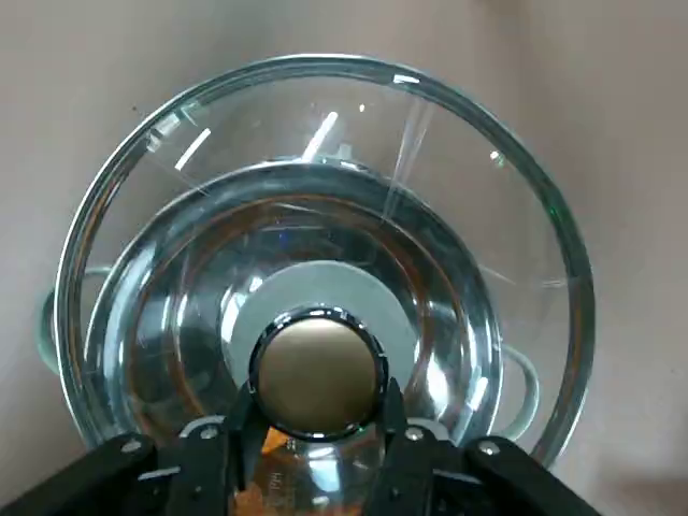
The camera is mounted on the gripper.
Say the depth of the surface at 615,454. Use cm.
40.9 cm
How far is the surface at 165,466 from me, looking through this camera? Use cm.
10.2 cm
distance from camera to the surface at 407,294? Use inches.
8.0 in
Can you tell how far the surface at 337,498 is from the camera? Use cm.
19.1 cm
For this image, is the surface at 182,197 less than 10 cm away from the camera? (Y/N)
N
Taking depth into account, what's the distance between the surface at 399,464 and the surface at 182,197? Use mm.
148 mm
